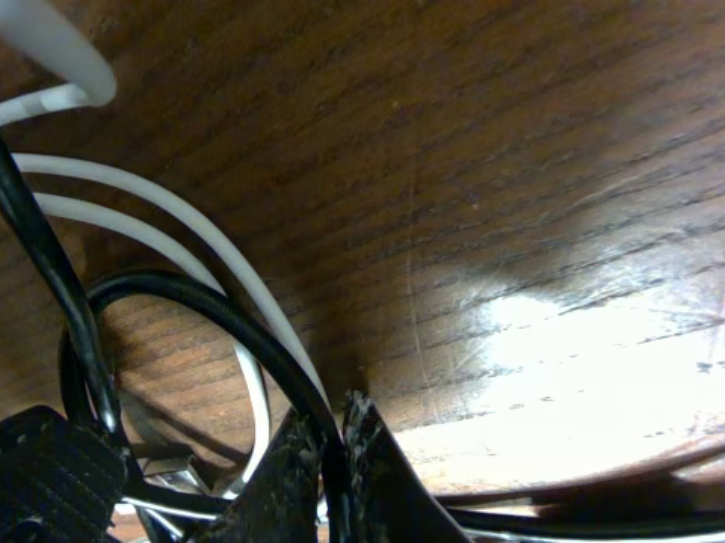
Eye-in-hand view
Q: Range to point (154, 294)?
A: 0.084 m.
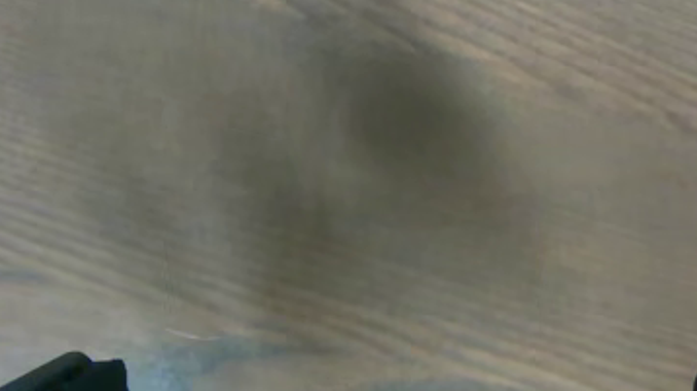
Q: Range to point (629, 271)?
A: 0.356 m.
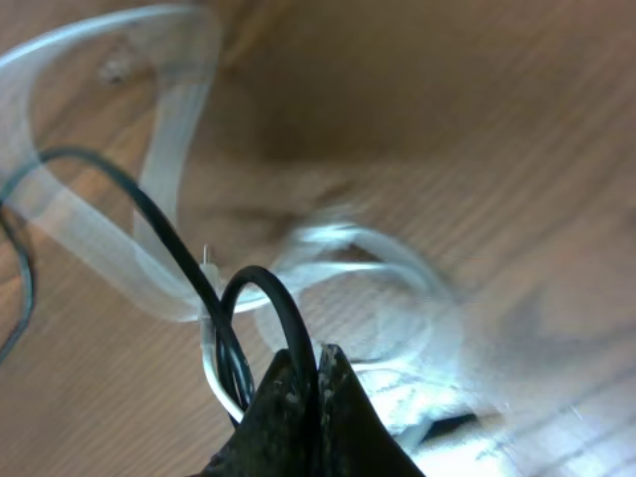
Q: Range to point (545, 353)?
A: 0.206 m.
